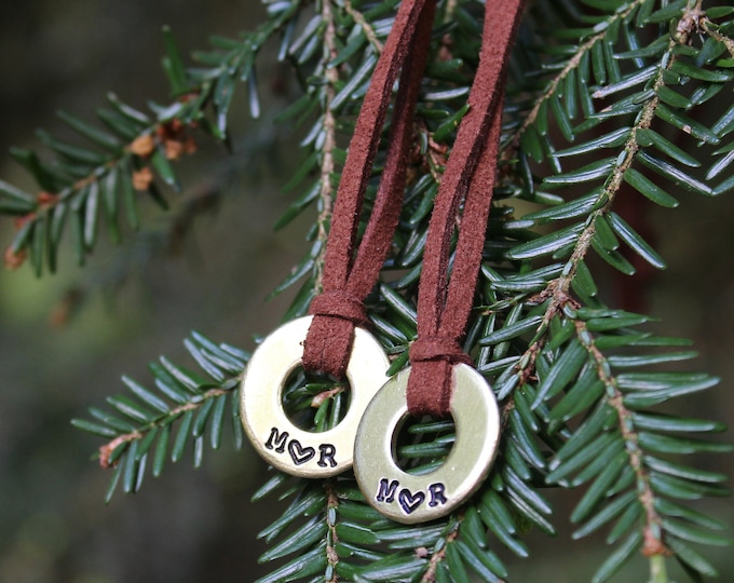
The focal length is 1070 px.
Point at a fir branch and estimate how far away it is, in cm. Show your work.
Pixel: (633, 451)
Opposite edges: (583, 322), (661, 579)
Apparent size = √((661 - 583)² + (579 - 322)²) = 269 px
Physical size ≈ 3.1 cm
Depth = focal length × physical size / apparent size = 1070 × 3.1 / 269 = 12.3 cm
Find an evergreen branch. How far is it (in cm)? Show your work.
Pixel: (155, 424)
Opposite edges: (99, 457), (230, 389)
Apparent size = √((230 - 99)² + (457 - 389)²) = 148 px
Physical size ≈ 2.2 cm
Depth = focal length × physical size / apparent size = 1070 × 2.2 / 148 = 15.9 cm
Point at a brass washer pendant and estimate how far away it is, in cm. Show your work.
Pixel: (442, 479)
Opposite edges: (367, 499), (493, 395)
Apparent size = √((493 - 367)² + (499 - 395)²) = 163 px
Physical size ≈ 2.1 cm
Depth = focal length × physical size / apparent size = 1070 × 2.1 / 163 = 13.8 cm
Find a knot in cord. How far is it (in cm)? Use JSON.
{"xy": [340, 307], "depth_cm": 14.7}
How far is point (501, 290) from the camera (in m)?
0.145
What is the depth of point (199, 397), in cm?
16.2
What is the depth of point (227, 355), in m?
0.163
